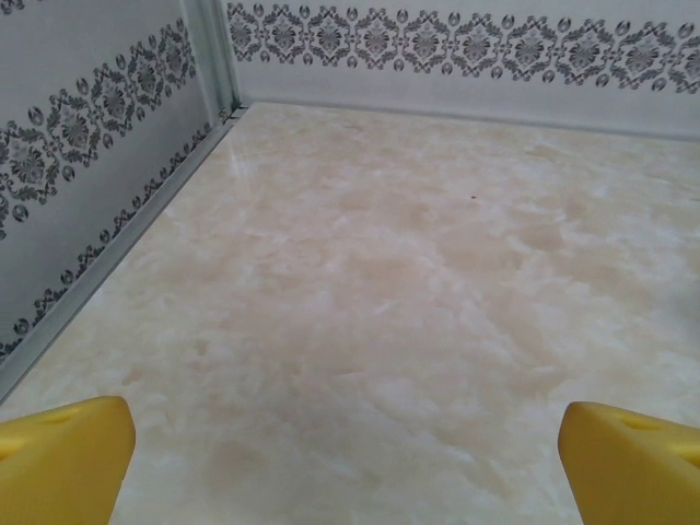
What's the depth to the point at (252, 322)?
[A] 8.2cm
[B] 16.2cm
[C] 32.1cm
C
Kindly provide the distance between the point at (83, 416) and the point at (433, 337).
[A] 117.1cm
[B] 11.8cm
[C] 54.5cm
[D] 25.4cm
D
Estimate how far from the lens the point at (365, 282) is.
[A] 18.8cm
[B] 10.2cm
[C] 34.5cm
C
